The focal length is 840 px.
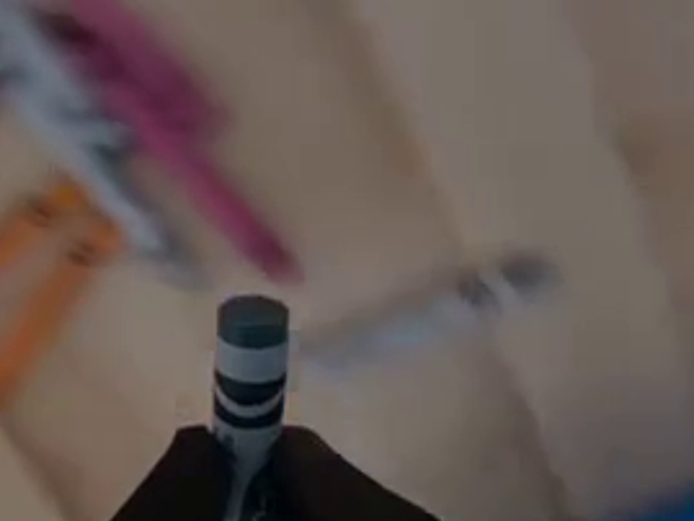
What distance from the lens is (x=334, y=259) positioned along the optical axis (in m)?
0.230

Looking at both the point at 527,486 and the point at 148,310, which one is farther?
the point at 527,486

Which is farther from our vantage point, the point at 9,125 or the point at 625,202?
the point at 625,202

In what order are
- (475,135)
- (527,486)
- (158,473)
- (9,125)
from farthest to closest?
(527,486) > (475,135) > (9,125) > (158,473)

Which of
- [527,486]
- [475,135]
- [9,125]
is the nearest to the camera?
[9,125]

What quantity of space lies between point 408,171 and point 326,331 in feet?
0.158

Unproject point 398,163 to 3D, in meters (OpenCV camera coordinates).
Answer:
(0.012, -0.025, 0.227)

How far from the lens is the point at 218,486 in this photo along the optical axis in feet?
0.274

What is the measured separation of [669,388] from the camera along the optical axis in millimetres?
254

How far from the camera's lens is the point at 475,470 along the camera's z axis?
0.824 feet

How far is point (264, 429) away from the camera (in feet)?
0.322

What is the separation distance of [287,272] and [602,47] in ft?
0.315

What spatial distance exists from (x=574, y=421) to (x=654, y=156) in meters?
0.076

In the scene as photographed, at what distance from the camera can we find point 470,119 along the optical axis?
228 mm

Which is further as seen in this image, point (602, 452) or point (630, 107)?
point (602, 452)

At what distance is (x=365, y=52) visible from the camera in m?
0.219

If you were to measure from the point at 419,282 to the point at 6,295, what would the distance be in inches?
4.44

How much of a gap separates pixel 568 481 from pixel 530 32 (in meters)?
0.127

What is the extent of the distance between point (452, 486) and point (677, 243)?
0.295 feet

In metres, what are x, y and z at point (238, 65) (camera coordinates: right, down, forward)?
(-0.028, -0.049, 0.215)

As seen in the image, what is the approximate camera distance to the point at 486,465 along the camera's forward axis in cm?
25.1

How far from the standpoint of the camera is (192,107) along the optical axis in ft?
0.694

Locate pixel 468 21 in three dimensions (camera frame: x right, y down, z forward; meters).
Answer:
(0.028, -0.059, 0.222)
